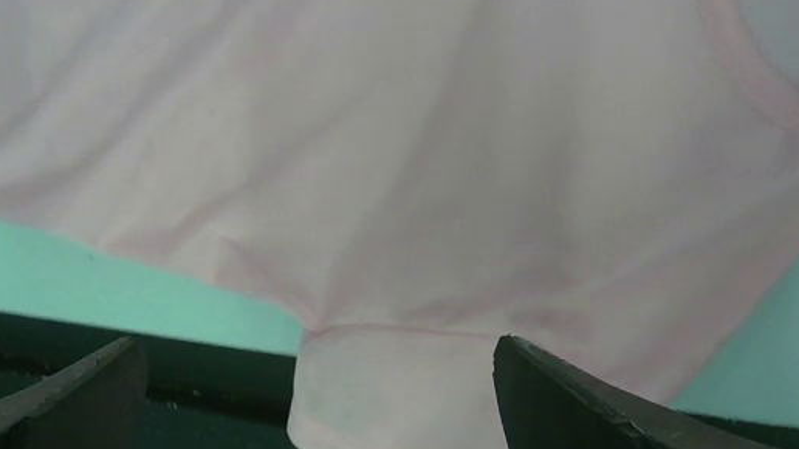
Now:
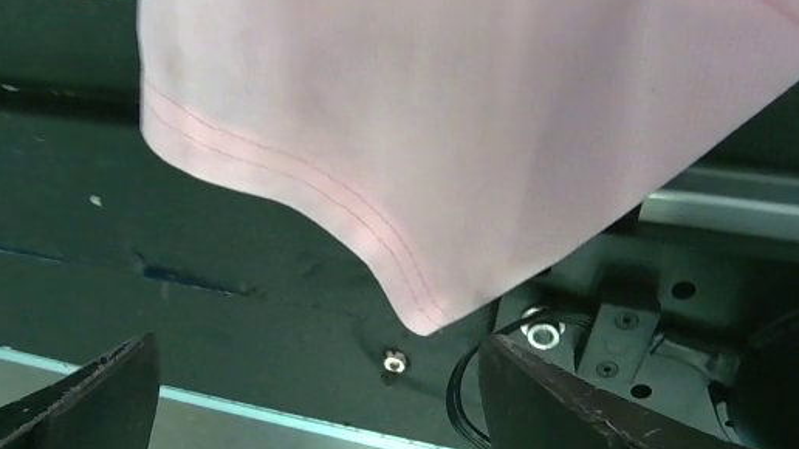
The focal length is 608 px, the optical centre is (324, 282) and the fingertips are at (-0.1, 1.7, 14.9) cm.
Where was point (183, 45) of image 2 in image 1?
[320, 390]
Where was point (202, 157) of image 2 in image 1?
out of view
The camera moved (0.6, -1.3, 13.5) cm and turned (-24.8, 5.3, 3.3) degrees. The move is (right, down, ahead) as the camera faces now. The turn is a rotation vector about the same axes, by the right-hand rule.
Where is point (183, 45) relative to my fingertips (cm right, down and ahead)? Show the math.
Same point in image 1: (320, 390)
Lens distortion: small
Corrected for the turn = (320, 390) rotated by (24.8, -5.3, -3.3) degrees = (261, 124)
Shift in y = 124 - 45 = 79 px
Pixels from centre = 124 - 282 = -158 px
Depth = (focal length · move down - pixels from centre · move ahead) / shift = (608 · (-1.3) - (-158) · 13.5) / 79 = (-790.4 - (-2133)) / 79 = 1342.6 / 79 = 17.0 cm
Right of the camera = (x - centre x) · depth / focal length = (183 - 324) · 17.0 / 608 = -3.9 cm
Down from the camera = (y - centre y) · depth / focal length = (45 - 282) · 17.0 / 608 = -6.6 cm
From the fingertips = (right, down, depth) - fingertips = (-3.9, -6.6, 17.0) - (-0.1, 1.7, 14.9) = (-3.8, -8.3, 2.1) cm
Would the fingertips close on that exact spot? no
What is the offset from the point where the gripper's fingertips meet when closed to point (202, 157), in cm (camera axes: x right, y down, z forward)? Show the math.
Same point in image 1: out of view, so can't triangulate
Estimated depth ≈ 17.8 cm
Right of the camera = (x - centre x) · depth / focal length = (202 - 324) · 17.8 / 608 = -3.6 cm
Down from the camera = (y - centre y) · depth / focal length = (157 - 282) · 17.8 / 608 = -3.7 cm
From the fingertips = (right, down, depth) - fingertips = (-3.6, -3.7, 17.8) - (-0.1, 1.7, 14.9) = (-3.5, -5.4, 2.9) cm
Would the fingertips close on that exact spot? no
